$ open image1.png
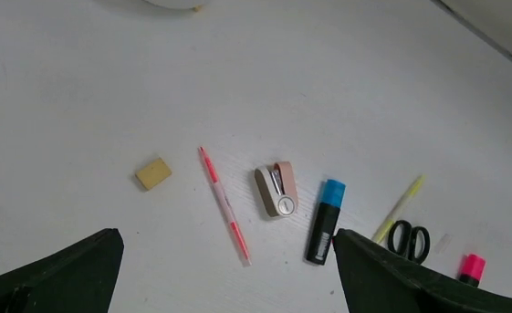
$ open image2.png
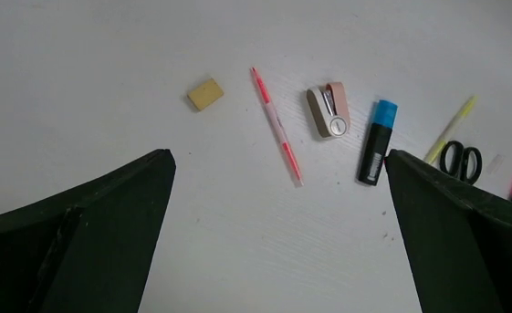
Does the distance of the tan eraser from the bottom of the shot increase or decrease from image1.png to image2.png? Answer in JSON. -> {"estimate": "increase"}
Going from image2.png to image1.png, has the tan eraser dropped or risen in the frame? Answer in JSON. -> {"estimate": "dropped"}
